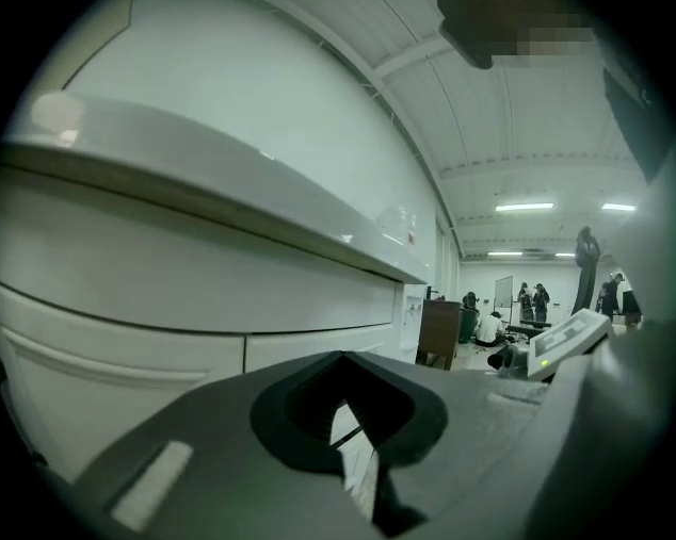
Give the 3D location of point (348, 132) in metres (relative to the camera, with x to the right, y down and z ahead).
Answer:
(0.065, -0.925, 0.886)

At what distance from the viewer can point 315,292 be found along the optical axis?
0.606ft

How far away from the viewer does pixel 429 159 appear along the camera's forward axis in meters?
1.793

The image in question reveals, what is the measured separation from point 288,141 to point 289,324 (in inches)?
31.26

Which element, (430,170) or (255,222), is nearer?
(255,222)

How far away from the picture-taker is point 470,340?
103.58 inches

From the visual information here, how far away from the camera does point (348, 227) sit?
154 mm

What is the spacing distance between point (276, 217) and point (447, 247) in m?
4.718

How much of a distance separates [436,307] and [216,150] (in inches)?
71.20

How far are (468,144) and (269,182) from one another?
2.882m

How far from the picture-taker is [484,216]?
9.587 ft

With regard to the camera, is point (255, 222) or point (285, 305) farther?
point (285, 305)

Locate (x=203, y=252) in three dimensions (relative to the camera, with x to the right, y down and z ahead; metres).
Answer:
(-0.106, -0.013, 0.105)

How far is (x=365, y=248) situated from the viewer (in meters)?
0.172

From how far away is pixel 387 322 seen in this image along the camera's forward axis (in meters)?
0.316

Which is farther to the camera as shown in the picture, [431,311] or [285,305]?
[431,311]

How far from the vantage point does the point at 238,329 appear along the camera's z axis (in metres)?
0.122

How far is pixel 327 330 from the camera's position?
20.1 centimetres

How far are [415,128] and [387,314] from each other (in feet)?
7.410

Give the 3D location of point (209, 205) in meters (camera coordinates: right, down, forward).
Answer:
(-0.087, -0.044, 0.088)

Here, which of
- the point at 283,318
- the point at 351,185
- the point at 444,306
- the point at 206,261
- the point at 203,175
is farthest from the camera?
the point at 444,306

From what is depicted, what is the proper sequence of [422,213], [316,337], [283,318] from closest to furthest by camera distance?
[283,318], [316,337], [422,213]

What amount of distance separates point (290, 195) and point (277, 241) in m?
0.053
